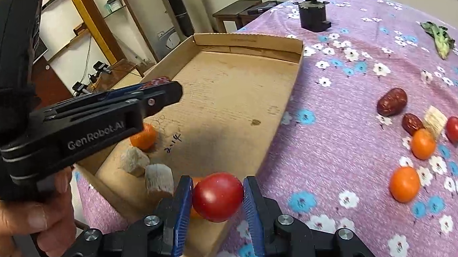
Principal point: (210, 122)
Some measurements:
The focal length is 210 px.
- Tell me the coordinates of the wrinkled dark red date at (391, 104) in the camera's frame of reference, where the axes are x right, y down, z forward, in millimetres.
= (200, -28, 169)
